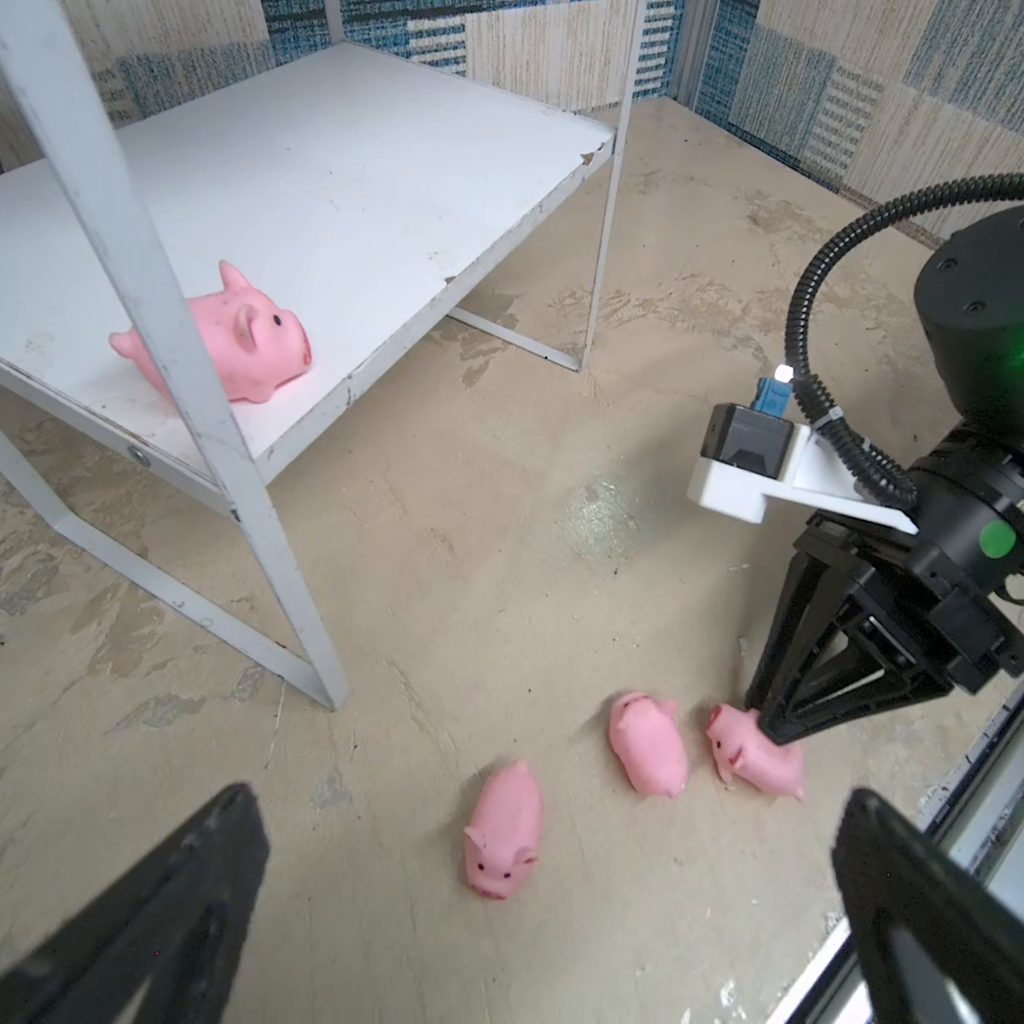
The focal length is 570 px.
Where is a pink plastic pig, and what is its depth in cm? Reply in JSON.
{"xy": [506, 826], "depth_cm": 24.2}
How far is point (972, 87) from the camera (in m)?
0.594
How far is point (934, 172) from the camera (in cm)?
65.1
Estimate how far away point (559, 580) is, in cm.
34.2
